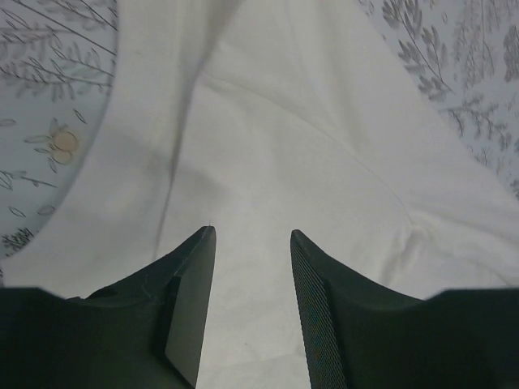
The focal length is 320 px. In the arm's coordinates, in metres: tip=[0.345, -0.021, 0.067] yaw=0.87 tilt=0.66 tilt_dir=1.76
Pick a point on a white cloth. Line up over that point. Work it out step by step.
White cloth: at (314, 138)
Spot straight below the gripper: (212, 197)
Error right in the image ≈ 0.071 m
Error up in the image ≈ 0.031 m
Image right, in the arm's axes = (cos(yaw), sin(yaw)) = (cos(0.87), sin(0.87)) = (0.645, 0.764)
Image up, in the arm's axes = (-sin(yaw), cos(yaw)) = (-0.764, 0.645)
Move = error right * image right + error up * image up = 0.071 * (0.645, 0.764) + 0.031 * (-0.764, 0.645) = (0.022, 0.074) m
Goal = tip + move = (0.345, -0.021) + (0.022, 0.074) = (0.367, 0.053) m
Distance to move = sqrt(0.022^2 + 0.074^2) = 0.077 m
Lined up before the move (within 0.02 m)? 0.077 >= 0.02, so no
